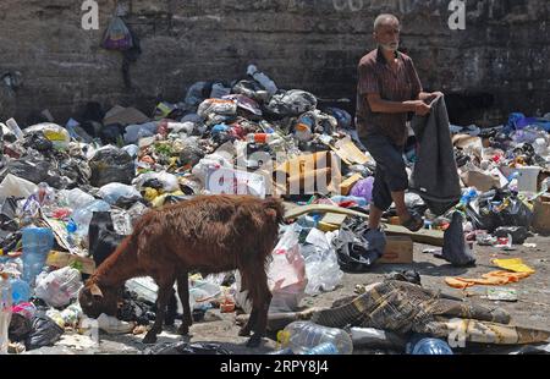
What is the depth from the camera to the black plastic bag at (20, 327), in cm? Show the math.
Edges: (18, 313), (18, 342)
Physical size parallel to the image plane ≈ 18.1 cm
Size in pixels = 342 - 313 = 29 px
Focal length ≈ 1740 px
Depth = focal length × physical size / size in pixels = 1740 × 18.1 / 29 = 1086.0 cm
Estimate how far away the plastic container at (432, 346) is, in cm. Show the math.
Edges: (405, 349), (452, 349)
Physical size parallel to the image plane ≈ 27.3 cm
Size in pixels = 452 - 405 = 47 px
Depth = focal length × physical size / size in pixels = 1740 × 27.3 / 47 = 1010.7 cm
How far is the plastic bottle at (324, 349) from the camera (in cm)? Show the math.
Edges: (306, 352), (338, 352)
Physical size parallel to the image plane ≈ 18.4 cm
Size in pixels = 338 - 306 = 32 px
Depth = focal length × physical size / size in pixels = 1740 × 18.4 / 32 = 1000.5 cm
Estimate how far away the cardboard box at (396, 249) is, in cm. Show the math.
Edges: (379, 259), (413, 259)
Physical size parallel to the image plane ≈ 28.1 cm
Size in pixels = 413 - 379 = 34 px
Depth = focal length × physical size / size in pixels = 1740 × 28.1 / 34 = 1438.1 cm
